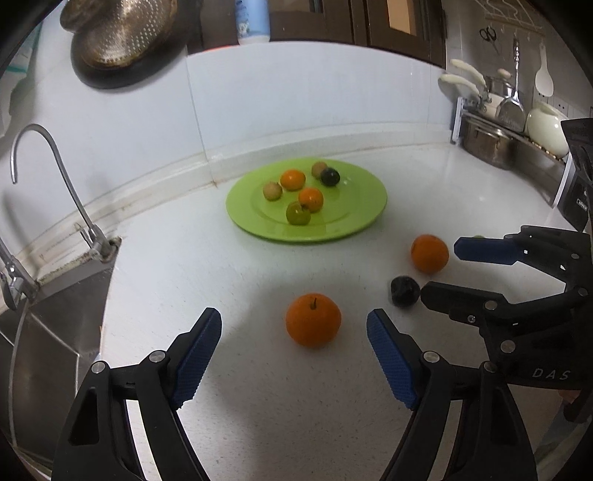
**Question:** In the robot's view, is the large orange @ (314, 318) wider than 2 cm? Return a boolean.
**Answer:** True

**Question:** Considering the location of the green plate @ (357, 201), what displacement along the camera's left/right, up/down and forward/back would the large orange @ (314, 318) need to reach it? (in centimeters)
**Answer:** right by 7.0; up by 11.1; forward by 14.2

